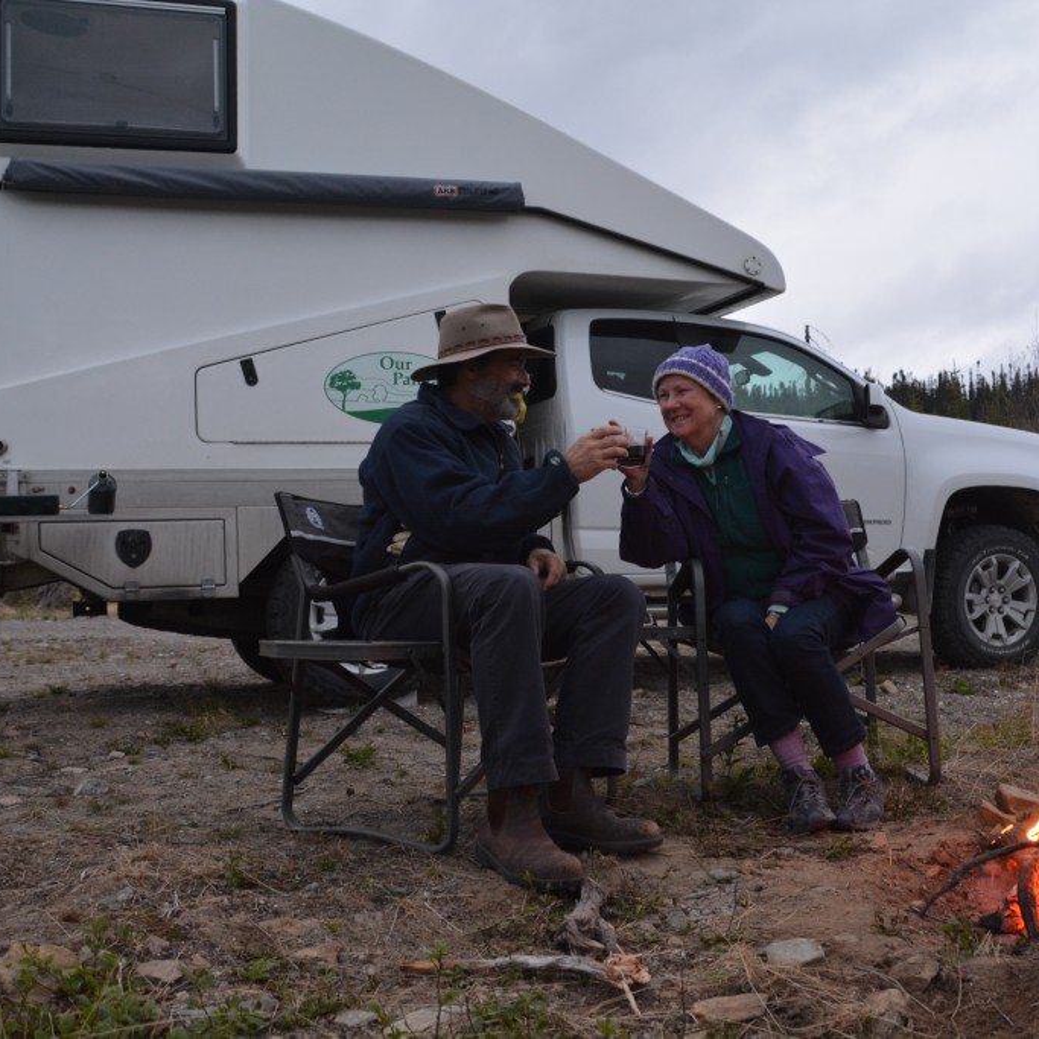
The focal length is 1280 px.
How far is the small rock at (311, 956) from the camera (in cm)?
243.8
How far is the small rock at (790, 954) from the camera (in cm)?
245.3
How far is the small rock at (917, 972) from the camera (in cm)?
227.5
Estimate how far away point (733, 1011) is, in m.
2.20
